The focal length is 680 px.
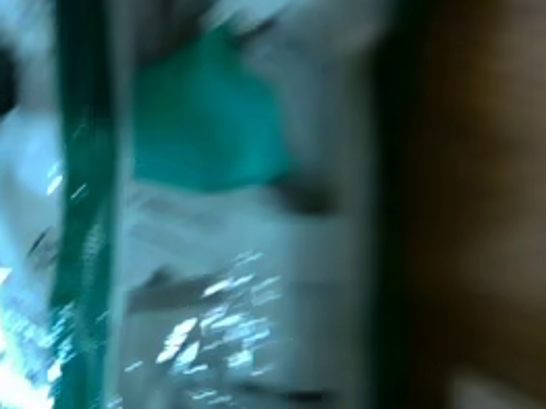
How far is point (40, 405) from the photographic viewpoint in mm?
146

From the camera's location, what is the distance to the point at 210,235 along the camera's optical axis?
108 millimetres

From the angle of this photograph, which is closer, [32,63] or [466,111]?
[466,111]

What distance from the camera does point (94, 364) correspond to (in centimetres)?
13.1

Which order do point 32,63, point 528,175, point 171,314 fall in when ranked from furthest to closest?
point 32,63
point 171,314
point 528,175

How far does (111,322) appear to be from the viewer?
126 millimetres

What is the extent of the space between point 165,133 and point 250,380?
0.141 feet

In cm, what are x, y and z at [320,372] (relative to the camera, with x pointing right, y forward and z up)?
(0.7, 10.1, -2.5)

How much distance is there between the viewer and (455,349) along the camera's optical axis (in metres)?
0.096

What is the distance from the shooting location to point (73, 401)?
0.137 meters

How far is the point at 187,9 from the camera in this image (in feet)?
0.352

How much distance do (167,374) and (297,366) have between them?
0.027 m

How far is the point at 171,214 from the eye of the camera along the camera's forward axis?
11.4cm

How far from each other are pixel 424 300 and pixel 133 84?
0.061 m

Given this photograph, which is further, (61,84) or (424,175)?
(61,84)

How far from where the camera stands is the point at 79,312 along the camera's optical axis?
13.4 centimetres

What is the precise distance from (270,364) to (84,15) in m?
0.073

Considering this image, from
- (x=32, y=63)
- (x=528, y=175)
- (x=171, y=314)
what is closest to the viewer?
(x=528, y=175)

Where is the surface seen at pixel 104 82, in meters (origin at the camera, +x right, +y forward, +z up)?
(-0.031, 0.124, 0.023)

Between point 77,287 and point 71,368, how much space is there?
1.8cm

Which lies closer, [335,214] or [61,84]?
[335,214]

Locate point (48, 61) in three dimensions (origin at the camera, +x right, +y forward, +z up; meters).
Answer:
(-0.046, 0.136, 0.029)
